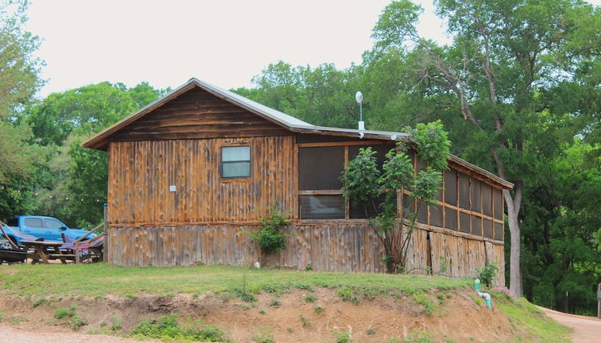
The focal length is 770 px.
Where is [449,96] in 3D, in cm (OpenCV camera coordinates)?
(806, -407, 4166)

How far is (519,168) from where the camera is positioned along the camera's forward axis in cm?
3966

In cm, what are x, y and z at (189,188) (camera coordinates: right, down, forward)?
(-341, 53, 2372)

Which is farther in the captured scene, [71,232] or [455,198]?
[71,232]

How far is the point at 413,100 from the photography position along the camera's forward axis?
41375 millimetres

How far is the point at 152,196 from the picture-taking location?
2402 cm

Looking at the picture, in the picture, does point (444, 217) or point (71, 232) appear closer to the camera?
point (444, 217)

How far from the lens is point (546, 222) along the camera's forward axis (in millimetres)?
47406

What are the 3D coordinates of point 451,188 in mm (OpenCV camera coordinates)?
(5143, 585, 26297)

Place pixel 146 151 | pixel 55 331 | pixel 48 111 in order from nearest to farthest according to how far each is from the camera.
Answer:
pixel 55 331 → pixel 146 151 → pixel 48 111

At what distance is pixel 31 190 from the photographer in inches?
1886

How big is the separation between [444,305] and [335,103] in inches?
1502

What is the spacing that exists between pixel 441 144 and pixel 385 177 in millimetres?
2072

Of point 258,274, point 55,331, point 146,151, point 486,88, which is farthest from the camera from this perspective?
point 486,88

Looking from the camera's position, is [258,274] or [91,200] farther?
[91,200]

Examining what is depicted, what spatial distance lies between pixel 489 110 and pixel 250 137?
19551mm

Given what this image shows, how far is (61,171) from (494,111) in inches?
1146

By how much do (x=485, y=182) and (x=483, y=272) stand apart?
667 centimetres

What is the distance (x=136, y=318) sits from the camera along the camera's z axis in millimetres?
16797

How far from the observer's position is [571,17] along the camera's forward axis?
117 ft

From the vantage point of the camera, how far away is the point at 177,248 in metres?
23.6

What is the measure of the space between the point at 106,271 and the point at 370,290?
857 centimetres

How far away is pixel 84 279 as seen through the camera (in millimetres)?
19969
